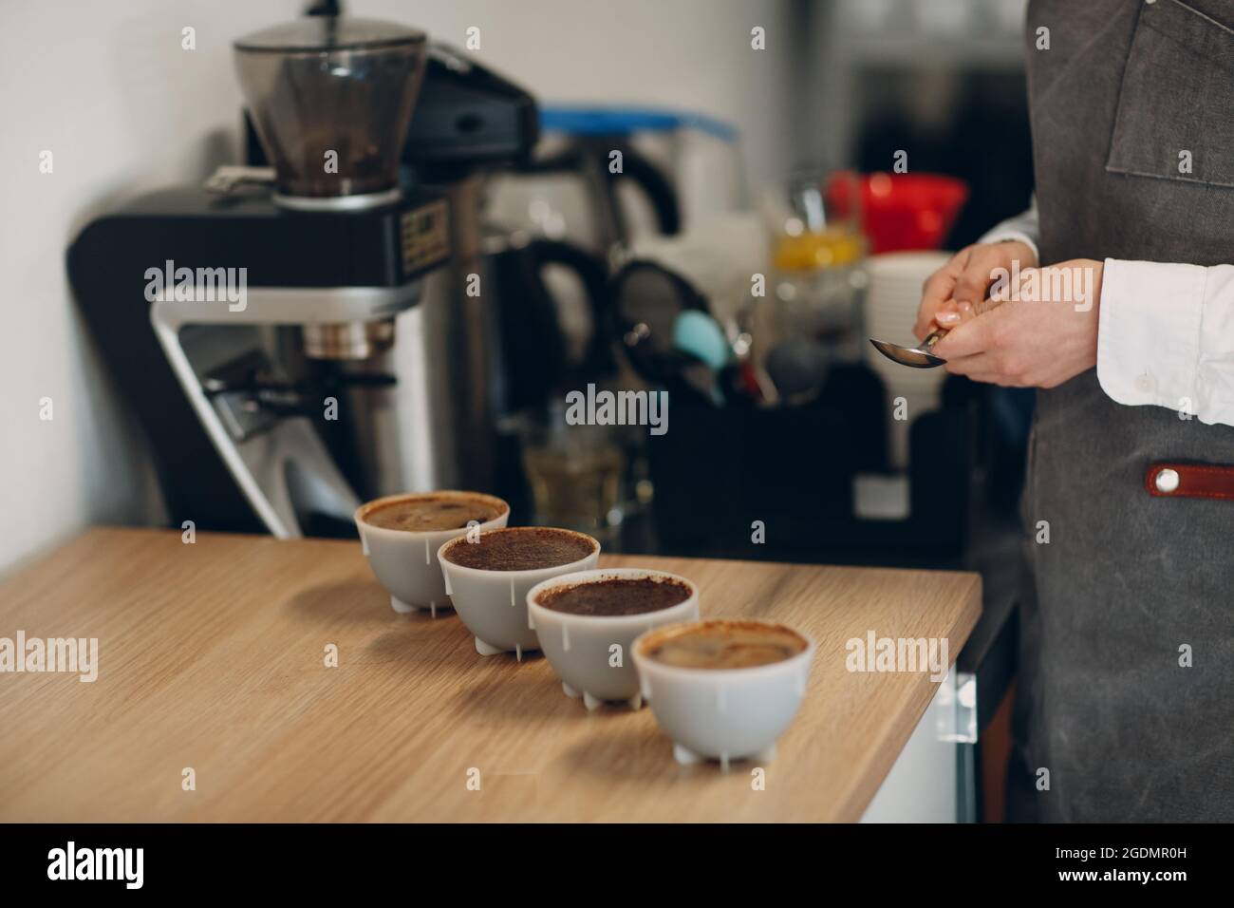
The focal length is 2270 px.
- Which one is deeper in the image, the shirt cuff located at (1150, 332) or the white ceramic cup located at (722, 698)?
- The shirt cuff.
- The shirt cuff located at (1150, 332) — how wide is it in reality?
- 0.2 ft.
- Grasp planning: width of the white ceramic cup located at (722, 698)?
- 0.3 ft.
